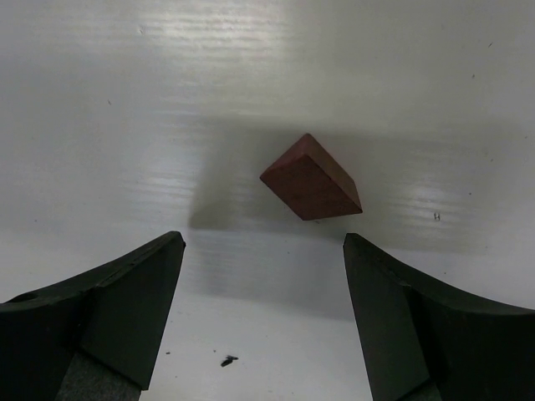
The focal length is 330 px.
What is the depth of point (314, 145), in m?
0.13
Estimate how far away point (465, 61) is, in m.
0.12
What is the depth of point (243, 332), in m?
0.19
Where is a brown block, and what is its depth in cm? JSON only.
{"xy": [307, 179], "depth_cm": 12.2}
